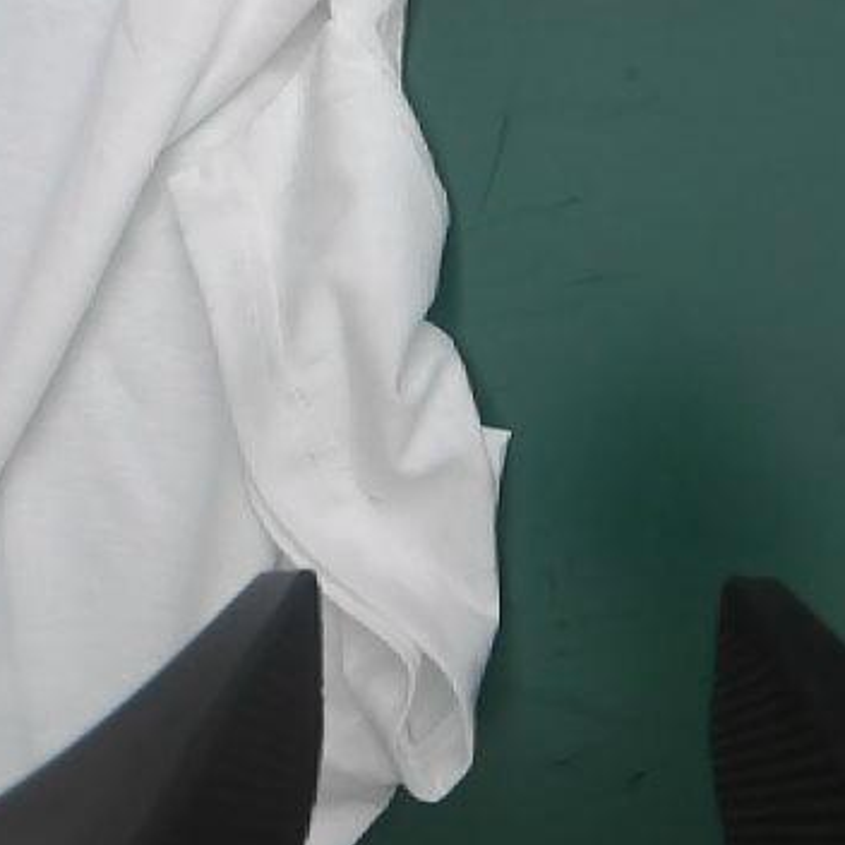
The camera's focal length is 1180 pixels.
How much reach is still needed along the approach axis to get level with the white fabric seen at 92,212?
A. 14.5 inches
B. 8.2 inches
B. 8.2 inches
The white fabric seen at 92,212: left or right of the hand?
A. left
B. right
A. left
